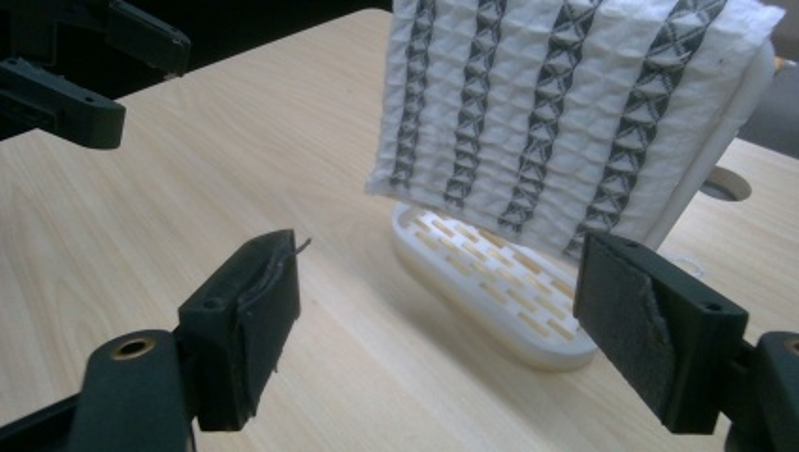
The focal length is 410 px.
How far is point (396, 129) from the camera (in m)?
0.217
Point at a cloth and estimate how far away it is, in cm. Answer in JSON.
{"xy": [556, 98], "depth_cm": 16.1}
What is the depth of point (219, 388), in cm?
6.7
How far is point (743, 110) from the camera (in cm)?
13.1
